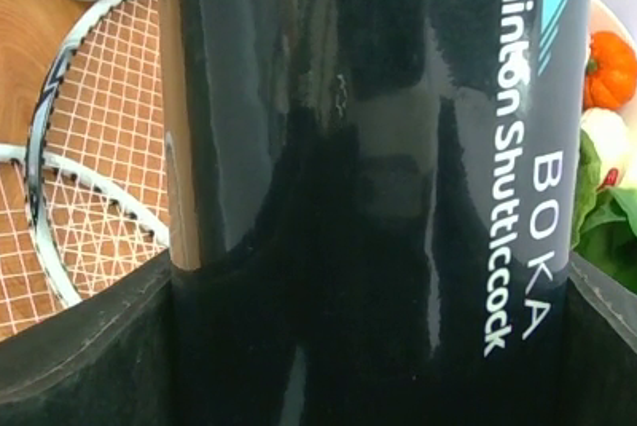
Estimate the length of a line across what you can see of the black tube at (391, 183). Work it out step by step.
Real size ≈ 5.7 cm
Edge pixels: (171, 183), (572, 183)
Size in pixels = 572 - 171 = 401 px
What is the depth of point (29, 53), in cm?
32.3
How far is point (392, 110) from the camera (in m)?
0.08
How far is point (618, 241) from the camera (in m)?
0.46
